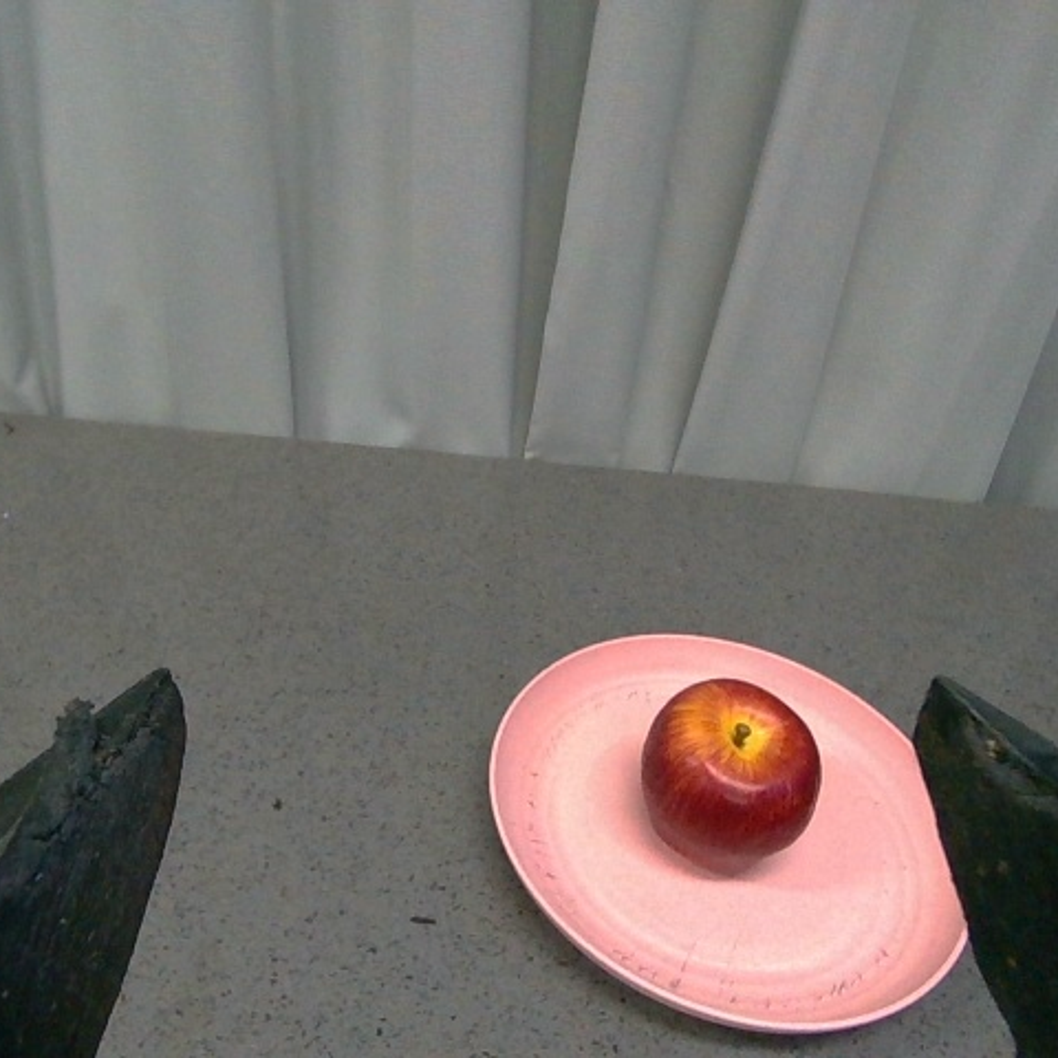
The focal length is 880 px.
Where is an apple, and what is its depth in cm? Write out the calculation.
Location: (730, 765)
Edge pixels: (661, 709), (794, 841)
Span in the image = √((794 − 661)² + (841 − 709)²) = 187 px
Physical span ≈ 7.9 cm
Distance = focal length × physical span / span in the image = 880 × 7.9 / 187 = 37.2 cm
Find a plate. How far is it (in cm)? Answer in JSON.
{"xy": [843, 926], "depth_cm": 39.1}
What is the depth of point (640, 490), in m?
0.728
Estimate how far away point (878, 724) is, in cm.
47.5
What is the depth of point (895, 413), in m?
0.715
